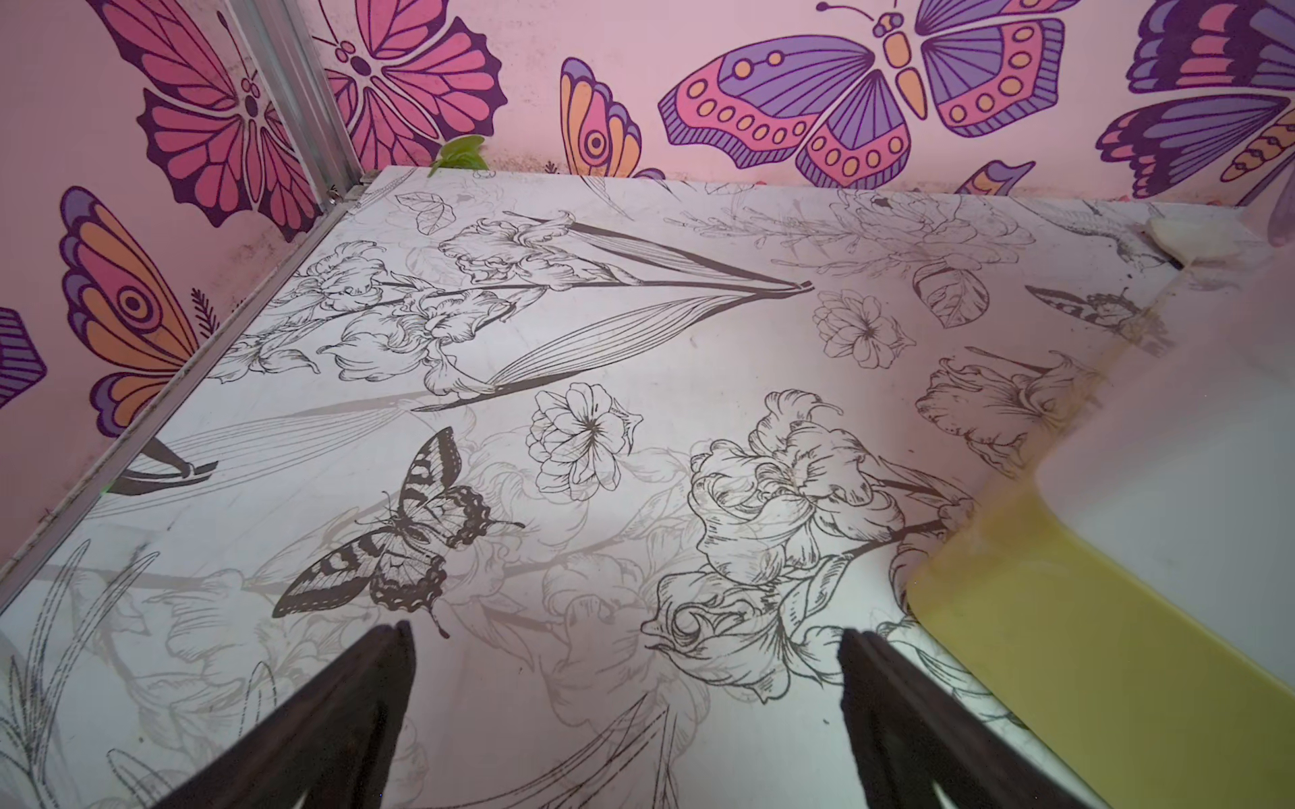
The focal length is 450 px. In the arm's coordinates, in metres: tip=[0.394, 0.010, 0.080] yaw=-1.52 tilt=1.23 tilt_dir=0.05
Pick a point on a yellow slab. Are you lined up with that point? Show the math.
Yellow slab: at (1148, 703)
Where the gripper would land, going straight down: (625, 724)
Error right in the picture ≈ 0.131 m
Error up in the picture ≈ -0.004 m
Picture right, in the arm's axes = (cos(yaw), sin(yaw)) = (cos(-1.52), sin(-1.52)) = (0.051, -0.999)
Picture up, in the arm's axes = (-sin(yaw), cos(yaw)) = (0.999, 0.051)
Move = error right * picture right + error up * picture up = 0.131 * (0.051, -0.999) + (-0.004) * (0.999, 0.051) = (0.003, -0.131) m
Target = tip + move = (0.394, 0.010) + (0.003, -0.131) = (0.397, -0.121) m
Distance to move = sqrt(0.003^2 + (-0.131)^2) = 0.131 m
Lined up (within 0.02 m)? 0.131 >= 0.02, so no
